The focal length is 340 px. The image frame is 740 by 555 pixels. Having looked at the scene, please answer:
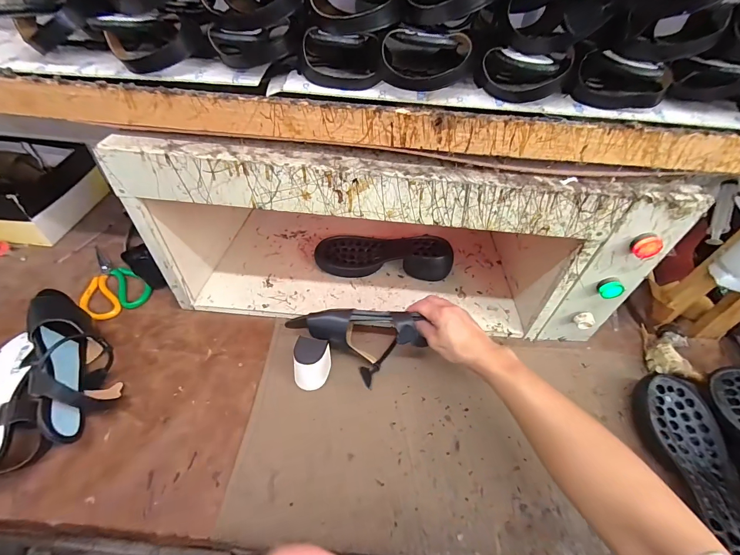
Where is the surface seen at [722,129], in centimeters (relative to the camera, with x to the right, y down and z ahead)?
(35.5, -14.9, 34.0)

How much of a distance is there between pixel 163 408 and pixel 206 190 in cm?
29.5

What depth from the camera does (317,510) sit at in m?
0.381

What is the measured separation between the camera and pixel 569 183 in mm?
379

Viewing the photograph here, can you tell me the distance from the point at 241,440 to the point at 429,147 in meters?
0.424

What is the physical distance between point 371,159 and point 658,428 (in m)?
0.508

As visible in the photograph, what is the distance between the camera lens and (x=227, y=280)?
0.604m

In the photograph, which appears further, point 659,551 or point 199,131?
point 199,131

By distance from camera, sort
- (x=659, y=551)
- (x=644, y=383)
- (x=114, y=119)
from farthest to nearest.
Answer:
(x=644, y=383), (x=114, y=119), (x=659, y=551)

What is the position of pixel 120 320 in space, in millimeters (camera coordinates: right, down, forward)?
(-404, 69, 548)

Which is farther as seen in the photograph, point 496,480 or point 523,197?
point 496,480

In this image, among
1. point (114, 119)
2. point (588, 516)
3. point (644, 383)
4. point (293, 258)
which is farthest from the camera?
point (293, 258)

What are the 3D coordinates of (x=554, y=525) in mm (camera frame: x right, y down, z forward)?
(212, 284, 389)

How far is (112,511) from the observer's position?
1.218 feet

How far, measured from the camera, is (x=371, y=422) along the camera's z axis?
1.495 ft

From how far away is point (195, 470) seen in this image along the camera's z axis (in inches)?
16.07

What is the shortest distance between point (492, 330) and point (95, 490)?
1.861ft

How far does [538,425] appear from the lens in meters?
0.368

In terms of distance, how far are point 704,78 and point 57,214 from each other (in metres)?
1.045

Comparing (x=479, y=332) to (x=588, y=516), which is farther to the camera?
(x=479, y=332)

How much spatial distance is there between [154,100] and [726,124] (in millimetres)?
597

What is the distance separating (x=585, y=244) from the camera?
41.6 cm

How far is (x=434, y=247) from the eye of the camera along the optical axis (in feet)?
2.035
